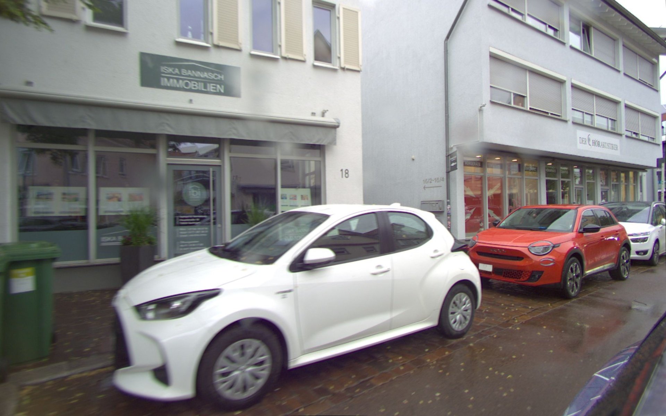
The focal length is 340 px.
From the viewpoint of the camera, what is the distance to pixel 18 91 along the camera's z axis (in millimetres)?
5301

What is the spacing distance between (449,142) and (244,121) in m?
6.61

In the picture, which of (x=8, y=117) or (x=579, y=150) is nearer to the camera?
(x=8, y=117)

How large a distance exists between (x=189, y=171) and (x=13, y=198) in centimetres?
271

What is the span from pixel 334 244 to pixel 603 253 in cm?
533

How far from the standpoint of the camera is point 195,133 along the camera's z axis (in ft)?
21.1

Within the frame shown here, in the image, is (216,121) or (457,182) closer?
(216,121)

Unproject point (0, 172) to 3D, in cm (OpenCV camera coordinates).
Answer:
(-517, -49, 544)

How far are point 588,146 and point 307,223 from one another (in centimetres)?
1434

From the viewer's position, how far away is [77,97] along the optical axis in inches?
222

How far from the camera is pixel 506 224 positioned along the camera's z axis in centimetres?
717

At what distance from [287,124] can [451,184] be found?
19.3 ft

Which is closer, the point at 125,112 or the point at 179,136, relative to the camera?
the point at 125,112

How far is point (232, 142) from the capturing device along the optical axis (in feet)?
25.1

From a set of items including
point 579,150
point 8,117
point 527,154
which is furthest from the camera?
point 579,150

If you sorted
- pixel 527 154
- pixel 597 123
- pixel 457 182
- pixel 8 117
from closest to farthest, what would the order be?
pixel 8 117 → pixel 457 182 → pixel 527 154 → pixel 597 123

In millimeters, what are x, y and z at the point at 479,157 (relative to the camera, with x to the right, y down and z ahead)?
(5596, -1651, 12741)

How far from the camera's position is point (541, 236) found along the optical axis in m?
5.73

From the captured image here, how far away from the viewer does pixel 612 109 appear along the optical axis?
48.0 feet

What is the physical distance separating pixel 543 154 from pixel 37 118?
569 inches

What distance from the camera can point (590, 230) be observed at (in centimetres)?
614

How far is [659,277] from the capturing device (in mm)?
7285

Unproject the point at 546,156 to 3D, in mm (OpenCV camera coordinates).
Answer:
(7937, -1681, 12541)
